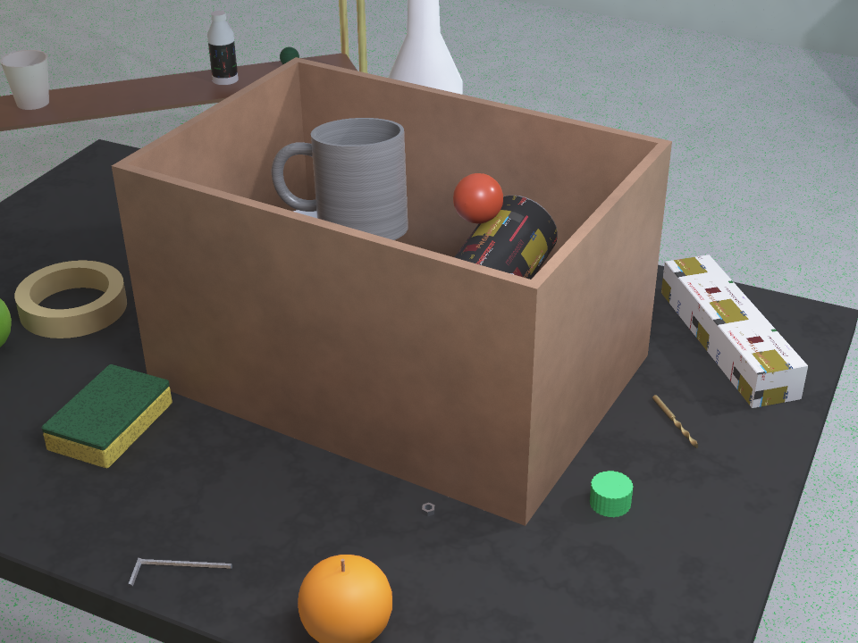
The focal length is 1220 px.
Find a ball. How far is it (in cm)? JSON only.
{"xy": [478, 198], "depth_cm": 102.2}
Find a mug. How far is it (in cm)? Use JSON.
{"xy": [353, 175], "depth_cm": 97.0}
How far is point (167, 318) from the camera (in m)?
1.05
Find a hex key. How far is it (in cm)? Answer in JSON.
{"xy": [173, 563], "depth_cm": 92.1}
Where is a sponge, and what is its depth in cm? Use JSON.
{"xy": [107, 415], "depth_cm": 103.2}
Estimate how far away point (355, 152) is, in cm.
96.1
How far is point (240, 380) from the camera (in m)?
1.04
